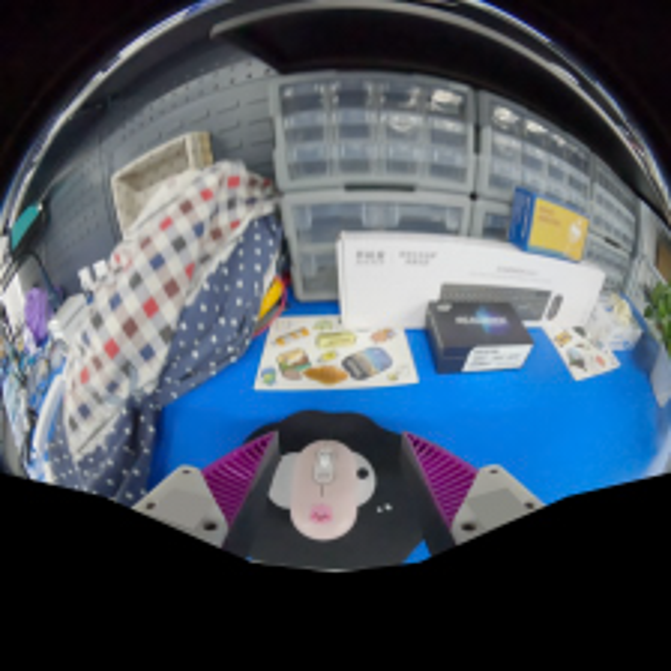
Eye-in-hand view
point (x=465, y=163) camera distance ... 11.0 inches.
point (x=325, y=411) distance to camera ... 11.7 inches.
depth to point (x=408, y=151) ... 11.3 inches.
